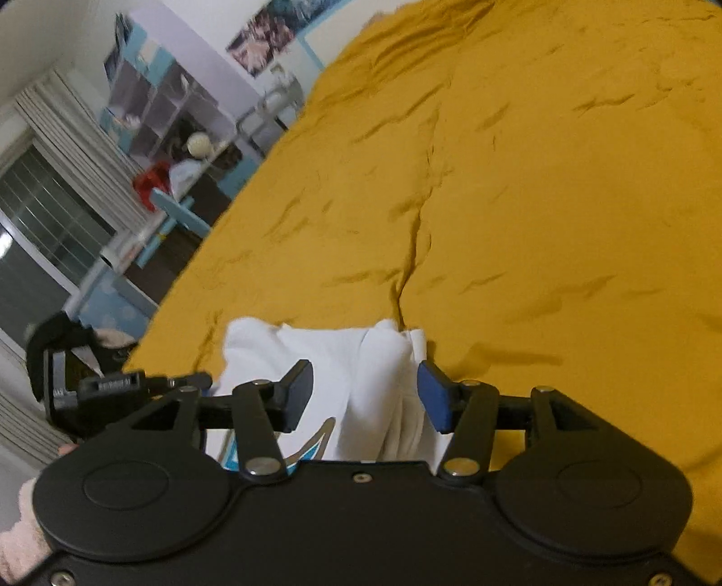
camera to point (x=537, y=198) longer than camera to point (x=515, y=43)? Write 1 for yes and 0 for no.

0

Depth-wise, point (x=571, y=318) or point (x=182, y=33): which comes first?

Point (x=571, y=318).

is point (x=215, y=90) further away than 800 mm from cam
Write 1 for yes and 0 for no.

1

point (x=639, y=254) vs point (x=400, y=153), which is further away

Point (x=400, y=153).

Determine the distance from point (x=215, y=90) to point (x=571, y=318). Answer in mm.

1879 mm.

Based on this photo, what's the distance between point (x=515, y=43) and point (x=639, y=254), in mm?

675 mm.

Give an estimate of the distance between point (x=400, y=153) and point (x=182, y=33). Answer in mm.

1779 mm.

